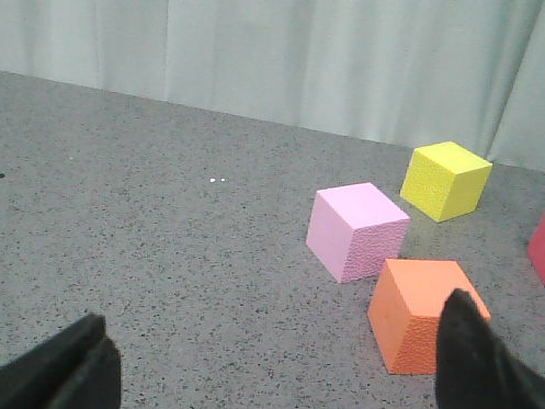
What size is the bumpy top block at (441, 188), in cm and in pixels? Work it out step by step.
Real size ≈ 8.9 cm
Opposite edges: (430, 217), (459, 144)
Apparent size = √((459 − 430)² + (217 − 144)²) = 79 px
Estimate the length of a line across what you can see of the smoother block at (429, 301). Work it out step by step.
Real size ≈ 8.2 cm
Opposite edges: (429, 260), (429, 373)
Apparent size = 373 − 260 = 113 px
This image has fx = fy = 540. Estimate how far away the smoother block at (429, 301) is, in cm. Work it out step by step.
Distance from the camera = focal length × real size / apparent size = 540 × 8.2 / 113 = 39.2 cm
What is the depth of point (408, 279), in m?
0.386
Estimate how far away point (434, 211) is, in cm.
57.0
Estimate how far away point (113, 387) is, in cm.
10.0
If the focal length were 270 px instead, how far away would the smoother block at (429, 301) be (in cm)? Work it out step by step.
Distance from the camera = focal length × real size / apparent size = 270 × 8.2 / 113 = 19.6 cm
